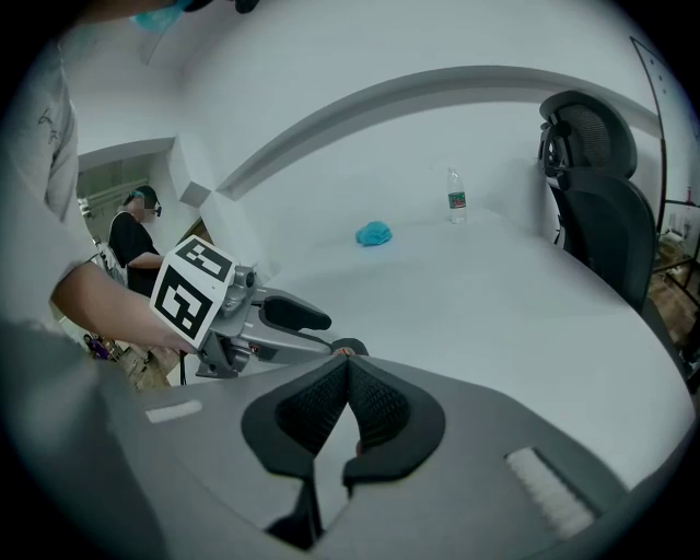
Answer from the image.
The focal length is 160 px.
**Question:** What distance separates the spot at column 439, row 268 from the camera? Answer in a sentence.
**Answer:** The range from the camera to the spot at column 439, row 268 is 13.9 inches.

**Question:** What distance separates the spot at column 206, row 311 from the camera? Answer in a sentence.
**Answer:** The range from the camera to the spot at column 206, row 311 is 4.2 inches.

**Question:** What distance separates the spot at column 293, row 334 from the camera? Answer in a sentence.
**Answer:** The range from the camera to the spot at column 293, row 334 is 6.3 inches.

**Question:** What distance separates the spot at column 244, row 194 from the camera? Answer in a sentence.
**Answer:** The range from the camera to the spot at column 244, row 194 is 45.8 inches.

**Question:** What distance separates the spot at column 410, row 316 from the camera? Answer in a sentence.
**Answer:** The range from the camera to the spot at column 410, row 316 is 10.3 inches.

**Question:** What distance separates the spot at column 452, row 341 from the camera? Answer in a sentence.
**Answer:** The range from the camera to the spot at column 452, row 341 is 7.6 inches.

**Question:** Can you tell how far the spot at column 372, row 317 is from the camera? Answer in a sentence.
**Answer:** The distance between the lens and the spot at column 372, row 317 is 11.5 inches.

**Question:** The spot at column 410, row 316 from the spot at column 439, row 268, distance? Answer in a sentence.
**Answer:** The spot at column 410, row 316 and the spot at column 439, row 268 sit about 6.4 inches from each other.

